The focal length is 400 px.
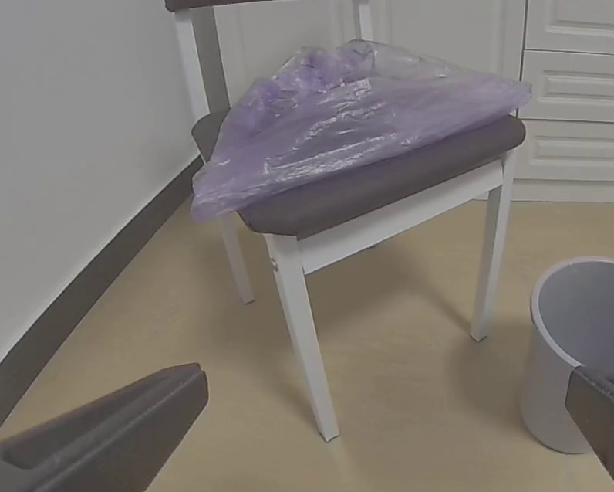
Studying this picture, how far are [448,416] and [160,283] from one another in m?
0.720

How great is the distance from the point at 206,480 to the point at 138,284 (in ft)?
1.793

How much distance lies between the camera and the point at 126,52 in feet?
3.094

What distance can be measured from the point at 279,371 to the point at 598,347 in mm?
567

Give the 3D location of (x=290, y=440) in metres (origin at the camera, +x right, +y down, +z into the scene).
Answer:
(-0.034, 0.316, 0.636)

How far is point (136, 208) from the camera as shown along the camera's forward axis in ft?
3.567

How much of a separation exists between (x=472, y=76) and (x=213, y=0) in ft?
1.342

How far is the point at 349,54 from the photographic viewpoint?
536 mm

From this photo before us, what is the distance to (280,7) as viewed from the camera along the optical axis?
89.1 cm

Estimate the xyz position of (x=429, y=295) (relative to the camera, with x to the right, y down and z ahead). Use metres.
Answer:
(0.258, 0.111, 0.837)

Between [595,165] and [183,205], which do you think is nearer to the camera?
[595,165]

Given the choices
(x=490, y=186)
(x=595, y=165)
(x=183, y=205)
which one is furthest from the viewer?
(x=183, y=205)

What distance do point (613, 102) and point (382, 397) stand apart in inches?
35.37

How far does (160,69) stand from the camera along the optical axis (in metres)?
1.089

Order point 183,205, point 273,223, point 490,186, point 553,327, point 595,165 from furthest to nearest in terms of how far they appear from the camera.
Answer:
point 183,205, point 595,165, point 553,327, point 490,186, point 273,223

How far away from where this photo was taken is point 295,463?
60.5 cm

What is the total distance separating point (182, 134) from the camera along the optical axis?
1.247 meters

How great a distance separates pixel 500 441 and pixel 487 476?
6.3cm

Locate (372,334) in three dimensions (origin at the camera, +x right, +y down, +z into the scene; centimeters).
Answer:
(12.4, 17.6, 78.2)

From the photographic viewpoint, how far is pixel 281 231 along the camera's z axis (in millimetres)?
362

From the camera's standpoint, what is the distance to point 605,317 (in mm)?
531

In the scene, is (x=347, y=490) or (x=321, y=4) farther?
(x=321, y=4)
